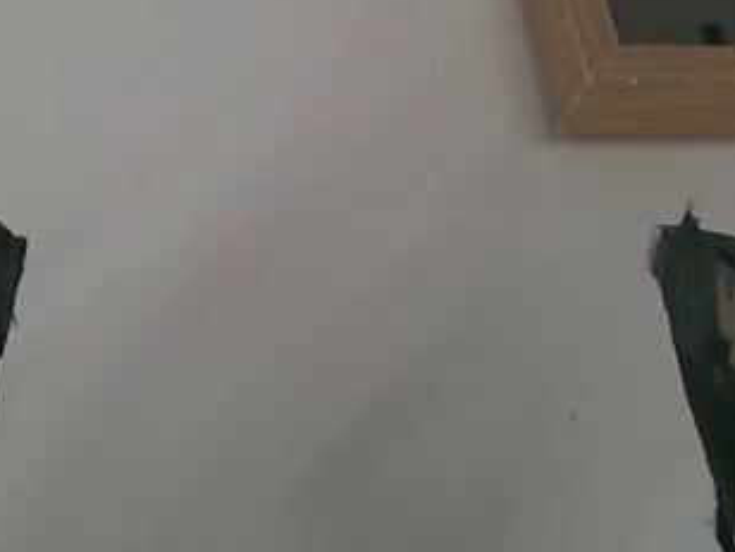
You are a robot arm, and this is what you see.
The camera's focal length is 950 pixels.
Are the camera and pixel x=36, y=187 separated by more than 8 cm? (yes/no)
yes
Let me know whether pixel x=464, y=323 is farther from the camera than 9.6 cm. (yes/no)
yes
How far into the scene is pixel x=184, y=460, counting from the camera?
It's about 16.7 cm away.
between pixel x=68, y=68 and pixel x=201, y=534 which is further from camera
Pixel x=68, y=68, I'd say.
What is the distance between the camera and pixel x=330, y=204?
Estimated at 20.0 cm.
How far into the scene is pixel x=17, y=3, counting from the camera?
Around 21.2 cm.
